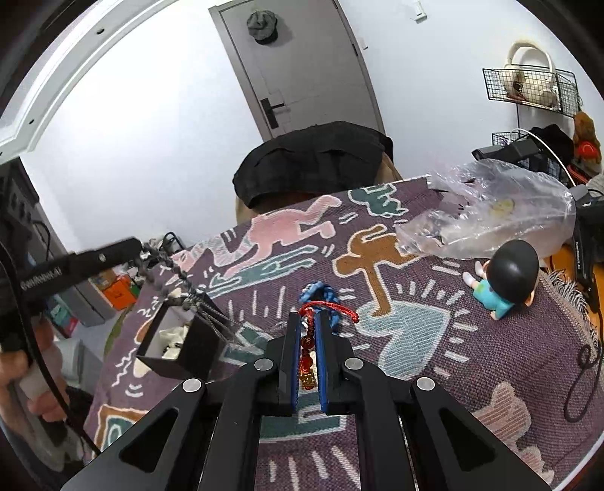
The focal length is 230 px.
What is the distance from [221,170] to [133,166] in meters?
0.813

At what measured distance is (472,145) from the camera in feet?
2.245

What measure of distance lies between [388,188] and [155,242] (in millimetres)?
1920

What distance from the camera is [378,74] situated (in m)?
1.126

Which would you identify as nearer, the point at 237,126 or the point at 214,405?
the point at 214,405

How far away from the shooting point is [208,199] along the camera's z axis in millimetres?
1707

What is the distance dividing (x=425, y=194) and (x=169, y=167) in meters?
1.798

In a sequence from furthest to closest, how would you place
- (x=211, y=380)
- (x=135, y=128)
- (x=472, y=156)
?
(x=135, y=128)
(x=472, y=156)
(x=211, y=380)

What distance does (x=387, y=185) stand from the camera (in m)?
0.472

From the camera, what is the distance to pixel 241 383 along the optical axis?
69 millimetres

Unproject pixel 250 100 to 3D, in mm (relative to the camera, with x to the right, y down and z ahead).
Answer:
(-381, -1108, 1311)

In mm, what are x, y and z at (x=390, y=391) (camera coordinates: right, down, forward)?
(26, 41, 61)

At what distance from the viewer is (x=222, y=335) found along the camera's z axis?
0.322m

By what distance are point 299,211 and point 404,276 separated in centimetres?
27.5

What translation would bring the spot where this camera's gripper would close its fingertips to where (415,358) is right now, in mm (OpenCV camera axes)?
(112, 64, 76)

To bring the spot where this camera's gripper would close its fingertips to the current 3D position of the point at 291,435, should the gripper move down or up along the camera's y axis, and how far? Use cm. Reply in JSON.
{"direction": "down", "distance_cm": 13.5}

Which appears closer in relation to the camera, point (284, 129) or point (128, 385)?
point (128, 385)

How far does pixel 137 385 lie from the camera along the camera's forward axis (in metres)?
0.276

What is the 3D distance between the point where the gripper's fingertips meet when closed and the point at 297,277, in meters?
0.241

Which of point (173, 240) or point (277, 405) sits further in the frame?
point (173, 240)

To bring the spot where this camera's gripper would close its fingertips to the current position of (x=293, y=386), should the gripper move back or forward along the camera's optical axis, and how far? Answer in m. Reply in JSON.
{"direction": "back", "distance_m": 0.053}

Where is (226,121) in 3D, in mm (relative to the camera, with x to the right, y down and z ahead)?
(-569, -990, 1387)

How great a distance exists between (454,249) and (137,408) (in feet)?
1.666

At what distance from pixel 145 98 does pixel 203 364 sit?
1953mm

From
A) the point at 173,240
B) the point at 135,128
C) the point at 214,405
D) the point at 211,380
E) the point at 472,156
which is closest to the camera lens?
the point at 214,405

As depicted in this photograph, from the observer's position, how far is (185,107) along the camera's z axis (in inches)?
49.57

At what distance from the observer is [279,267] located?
1.335 ft
